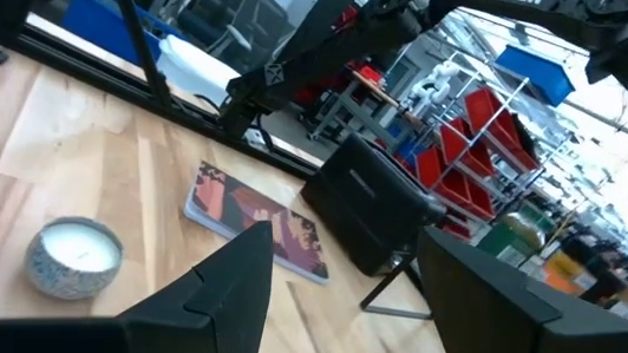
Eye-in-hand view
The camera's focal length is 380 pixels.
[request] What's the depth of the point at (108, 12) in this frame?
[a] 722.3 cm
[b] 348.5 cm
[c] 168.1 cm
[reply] c
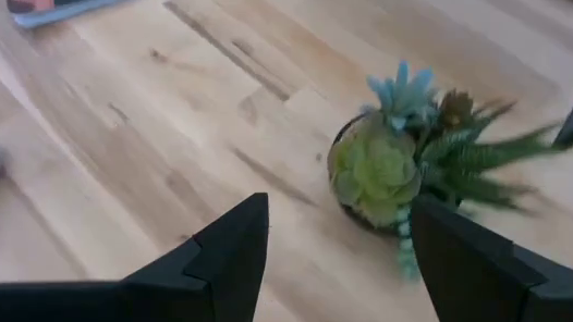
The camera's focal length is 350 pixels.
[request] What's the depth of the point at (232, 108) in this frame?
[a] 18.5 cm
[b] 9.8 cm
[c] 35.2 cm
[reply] c
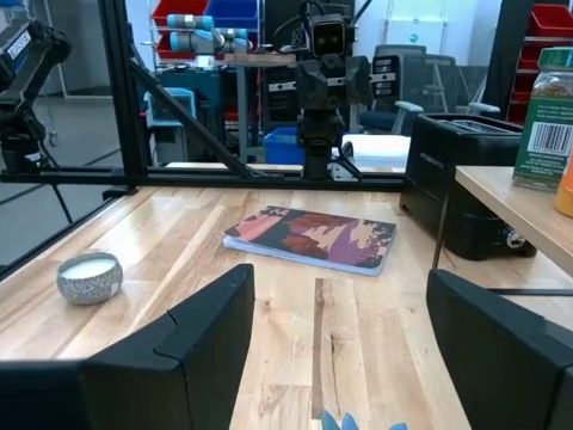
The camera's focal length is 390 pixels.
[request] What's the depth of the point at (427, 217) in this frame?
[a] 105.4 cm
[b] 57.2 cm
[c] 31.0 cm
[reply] b
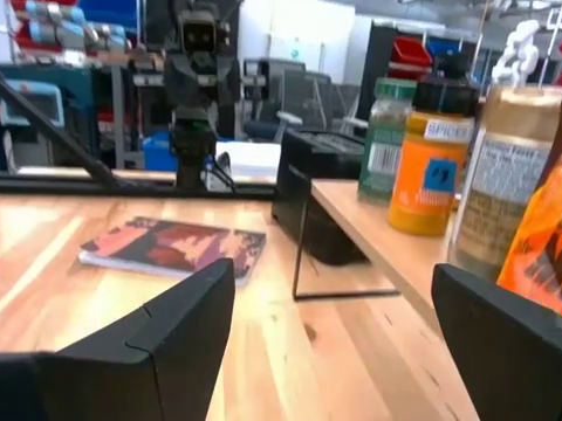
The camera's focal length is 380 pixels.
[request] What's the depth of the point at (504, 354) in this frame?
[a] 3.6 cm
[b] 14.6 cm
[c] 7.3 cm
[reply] c
